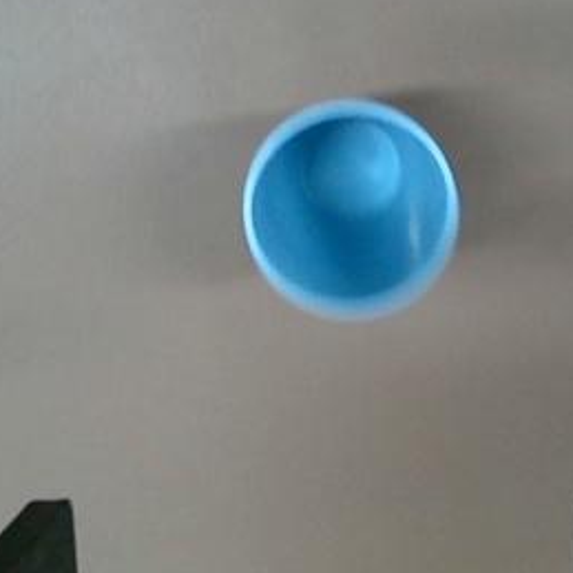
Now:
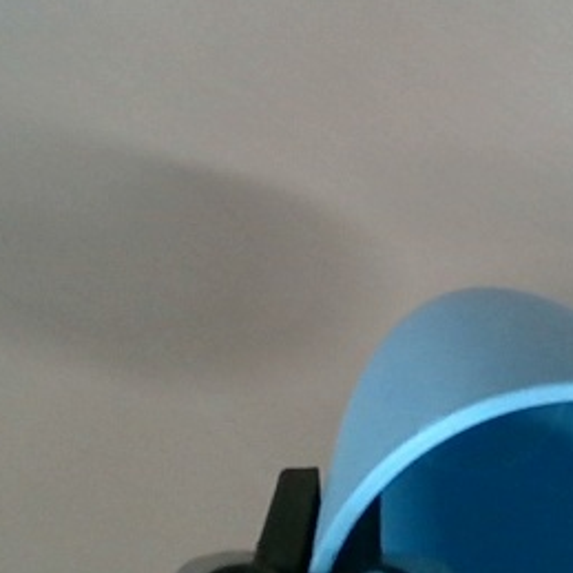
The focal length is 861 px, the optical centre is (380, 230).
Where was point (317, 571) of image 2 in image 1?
on the gripper
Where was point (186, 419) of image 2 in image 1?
out of view
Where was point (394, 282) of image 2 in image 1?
out of view
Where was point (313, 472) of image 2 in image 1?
on the gripper
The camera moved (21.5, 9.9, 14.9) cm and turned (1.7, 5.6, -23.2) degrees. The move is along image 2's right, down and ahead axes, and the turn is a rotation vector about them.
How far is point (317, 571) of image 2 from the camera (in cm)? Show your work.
In image 1: it moves with the camera, so can't triangulate
Depth by eye ≈ 12.3 cm
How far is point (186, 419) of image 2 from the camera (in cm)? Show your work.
In image 1: out of view, so can't triangulate
Depth by eye ≈ 31.0 cm
